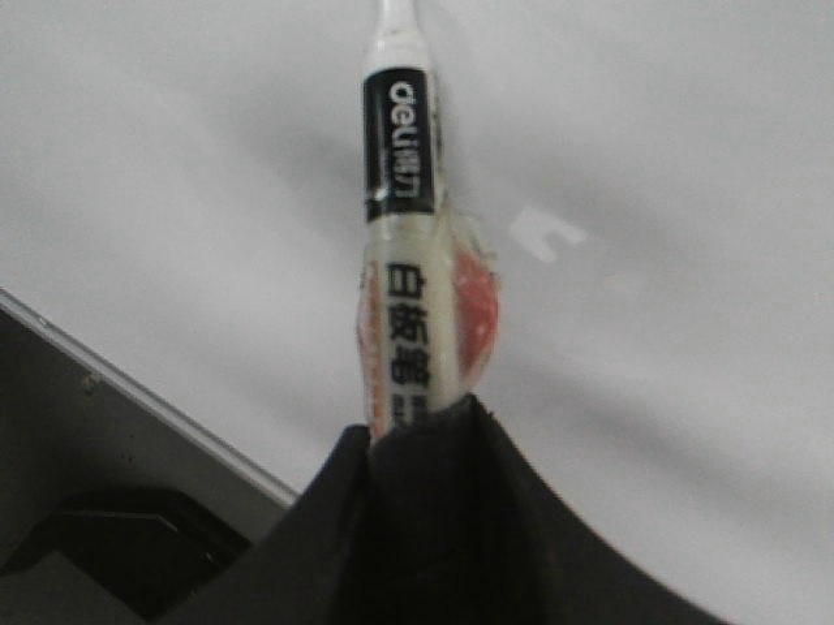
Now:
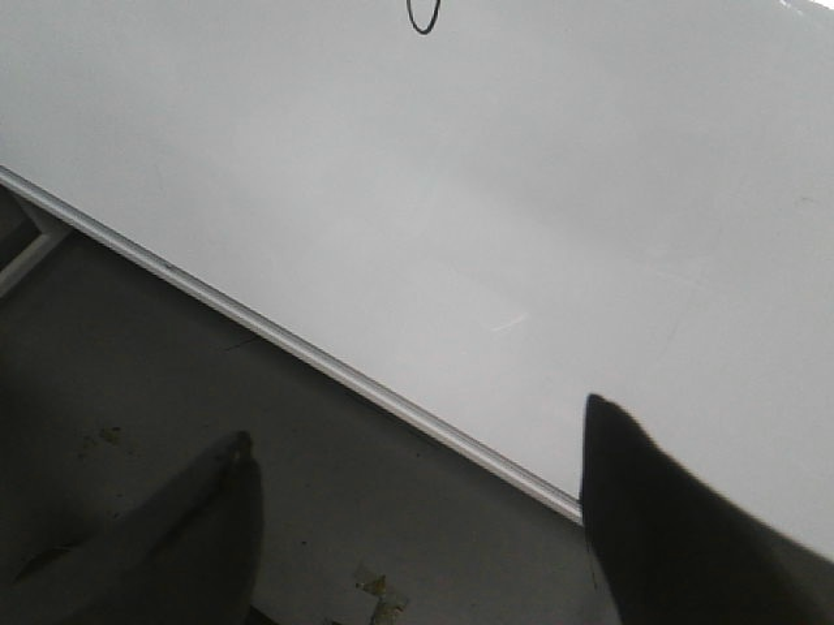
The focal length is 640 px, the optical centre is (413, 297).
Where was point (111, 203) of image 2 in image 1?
out of view
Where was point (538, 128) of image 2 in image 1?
[706, 255]
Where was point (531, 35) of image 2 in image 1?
[723, 24]
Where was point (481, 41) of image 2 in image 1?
[568, 25]
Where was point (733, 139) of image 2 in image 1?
out of view
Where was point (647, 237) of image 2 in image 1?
out of view
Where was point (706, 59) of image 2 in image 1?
out of view
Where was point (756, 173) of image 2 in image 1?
out of view
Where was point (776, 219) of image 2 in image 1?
out of view
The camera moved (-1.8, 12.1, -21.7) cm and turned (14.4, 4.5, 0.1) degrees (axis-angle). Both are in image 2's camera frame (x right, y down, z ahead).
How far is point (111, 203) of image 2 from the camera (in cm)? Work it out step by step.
Match in image 1: out of view, so can't triangulate
Depth ~ 52.3 cm
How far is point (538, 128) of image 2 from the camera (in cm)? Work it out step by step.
Match in image 1: (706, 255)
Lens distortion: small
Without the rotation = (706, 255) rotated by (-14.4, -4.5, -0.1) degrees = (651, 416)
Parallax in y = 416 - 128 = 288 px
Pixels from centre = 416 - 297 = 119 px
Depth = (focal length * move down - pixels from centre * move ahead) / parallax = (640 * 12.1 - 119 * (-21.7)) / 288 = (7744 - (-2582.3)) / 288 = 10326.3 / 288 = 35.9 cm
